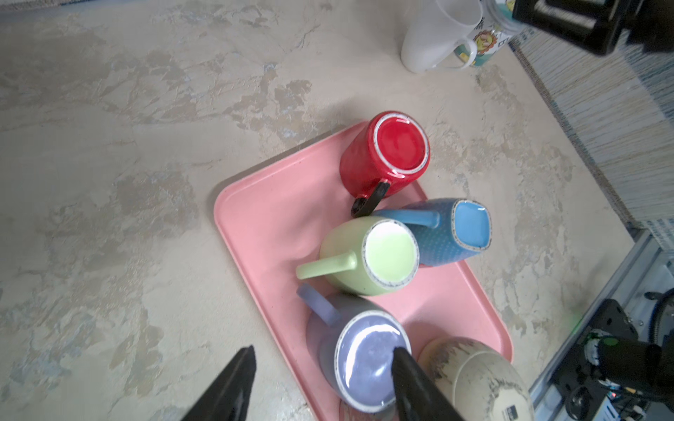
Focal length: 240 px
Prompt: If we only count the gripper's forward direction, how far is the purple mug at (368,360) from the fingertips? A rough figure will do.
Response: 63 millimetres

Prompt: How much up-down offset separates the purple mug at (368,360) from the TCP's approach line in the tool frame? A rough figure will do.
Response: Down by 117 millimetres

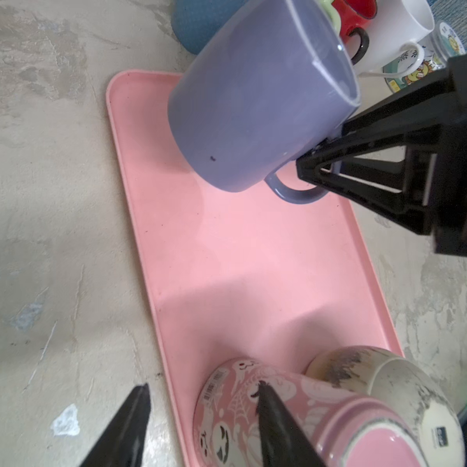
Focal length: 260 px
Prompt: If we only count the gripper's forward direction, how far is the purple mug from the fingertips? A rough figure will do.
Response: 94 millimetres

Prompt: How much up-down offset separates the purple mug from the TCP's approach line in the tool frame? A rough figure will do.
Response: Up by 80 millimetres

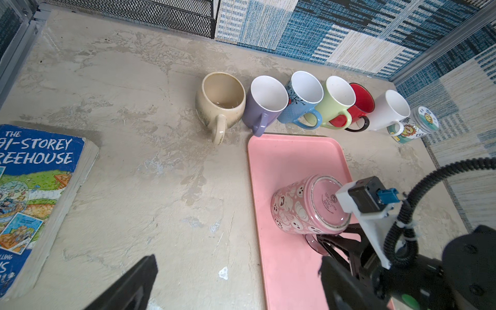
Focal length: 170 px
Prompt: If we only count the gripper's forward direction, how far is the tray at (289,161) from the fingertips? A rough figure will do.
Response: 297 millimetres

